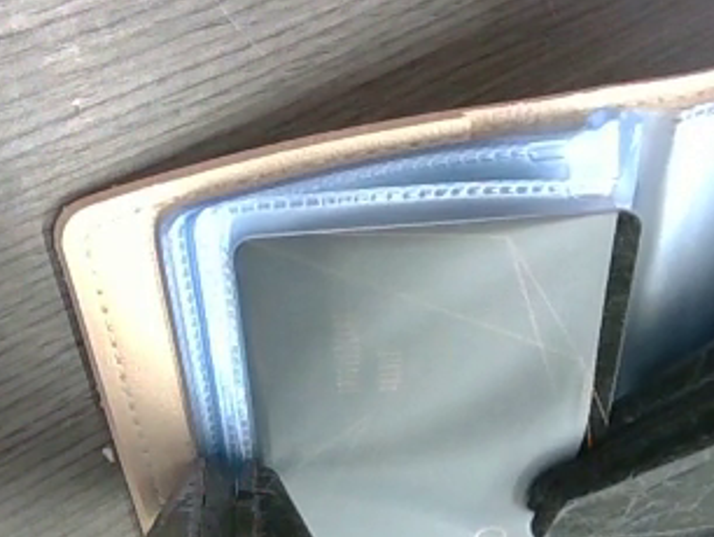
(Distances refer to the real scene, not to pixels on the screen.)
* **pixel (x=339, y=391) to pixel (x=502, y=274) straight line:** 2.9 centimetres.
* **camera-to-pixel (x=502, y=274) distance:** 13.2 centimetres.
* **pixel (x=68, y=353) camera distance:** 12.3 centimetres.
* **3D dist pixel (x=173, y=138) to pixel (x=19, y=117):** 2.2 centimetres.
* **dist pixel (x=593, y=173) to pixel (x=68, y=353):** 7.9 centimetres.
* **farther item, pixel (x=19, y=117) vs pixel (x=339, y=391):** Pixel (x=339, y=391).
